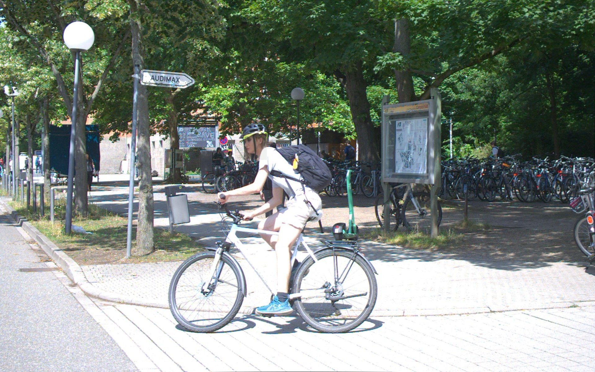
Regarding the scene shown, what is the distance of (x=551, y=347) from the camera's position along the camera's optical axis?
8.07 meters

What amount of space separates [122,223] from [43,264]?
6.36m

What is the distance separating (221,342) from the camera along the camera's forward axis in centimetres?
876

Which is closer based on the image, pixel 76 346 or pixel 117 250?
pixel 76 346

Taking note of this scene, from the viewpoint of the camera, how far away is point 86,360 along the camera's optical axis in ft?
26.5

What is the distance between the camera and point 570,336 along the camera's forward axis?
8.49 m

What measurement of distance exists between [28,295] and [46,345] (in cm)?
351

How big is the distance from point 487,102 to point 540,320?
45.8 meters

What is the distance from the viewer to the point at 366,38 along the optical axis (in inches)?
922

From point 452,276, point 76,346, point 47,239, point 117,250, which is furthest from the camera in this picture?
point 47,239

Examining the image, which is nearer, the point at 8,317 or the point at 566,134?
the point at 8,317

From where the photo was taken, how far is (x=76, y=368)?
7.80 m

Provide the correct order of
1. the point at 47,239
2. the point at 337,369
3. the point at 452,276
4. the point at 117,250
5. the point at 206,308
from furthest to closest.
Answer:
the point at 47,239
the point at 117,250
the point at 452,276
the point at 206,308
the point at 337,369

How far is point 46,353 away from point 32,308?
8.38 feet

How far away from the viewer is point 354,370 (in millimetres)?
7584

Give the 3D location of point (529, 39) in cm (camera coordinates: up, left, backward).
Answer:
(314, -519, -2354)

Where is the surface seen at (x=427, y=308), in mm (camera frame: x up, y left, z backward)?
(-1181, -1239, -9977)

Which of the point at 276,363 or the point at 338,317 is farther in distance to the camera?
the point at 338,317

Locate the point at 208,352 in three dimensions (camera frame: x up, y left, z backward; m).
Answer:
(-1.32, 0.69, -8.32)

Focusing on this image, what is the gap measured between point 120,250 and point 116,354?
773 cm

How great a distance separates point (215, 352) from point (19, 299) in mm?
4040

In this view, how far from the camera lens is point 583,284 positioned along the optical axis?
11.1 metres

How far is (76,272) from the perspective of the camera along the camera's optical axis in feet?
47.6
